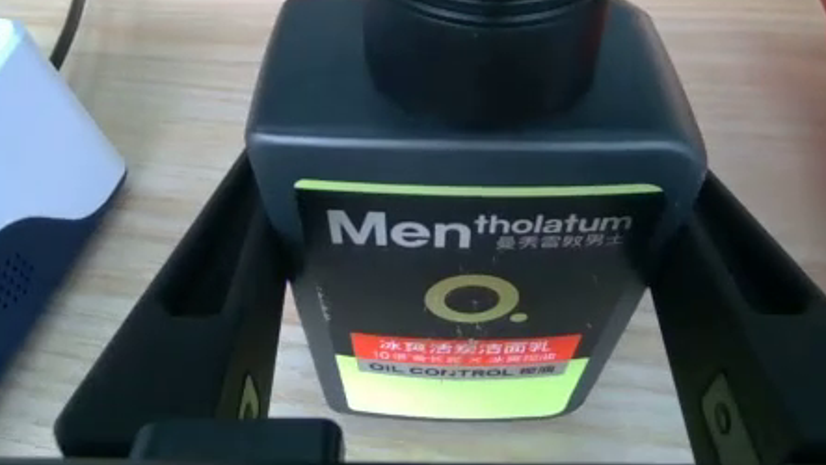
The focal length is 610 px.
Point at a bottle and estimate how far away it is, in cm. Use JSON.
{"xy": [473, 138], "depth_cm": 8.3}
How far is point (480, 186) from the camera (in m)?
0.087
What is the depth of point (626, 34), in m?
0.098
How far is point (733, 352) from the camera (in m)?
0.078
